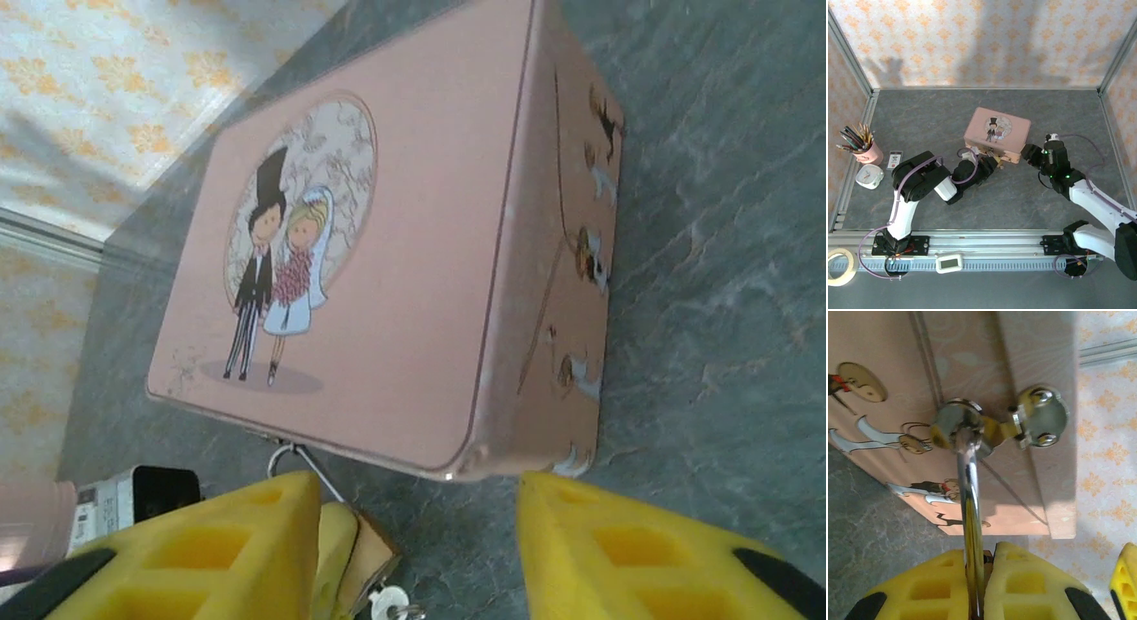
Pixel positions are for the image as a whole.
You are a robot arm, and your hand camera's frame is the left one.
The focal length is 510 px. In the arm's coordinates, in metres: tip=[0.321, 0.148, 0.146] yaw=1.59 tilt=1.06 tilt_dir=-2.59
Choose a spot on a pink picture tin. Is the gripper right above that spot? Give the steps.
Pink picture tin: pixel (386, 259)
Spot straight below the gripper: (658, 505)
Error right in the picture ≈ -0.053 m
Error up in the picture ≈ 0.085 m
Picture right, in the arm's axes = (cos(yaw), sin(yaw)) = (cos(1.59), sin(1.59)) = (-0.019, 1.000)
Picture up, in the arm's axes = (-sin(yaw), cos(yaw)) = (-1.000, -0.019)
Move = error right × picture right + error up × picture up = -0.053 × (-0.019, 1.000) + 0.085 × (-1.000, -0.019) = (-0.084, -0.055) m
New position = tip + move = (0.321, 0.148) + (-0.084, -0.055) = (0.237, 0.093) m
Length of the move = √((-0.084)² + (-0.055)²) = 0.100 m
Lined up (within 0.02 m)? 0.100 ≥ 0.02, so no
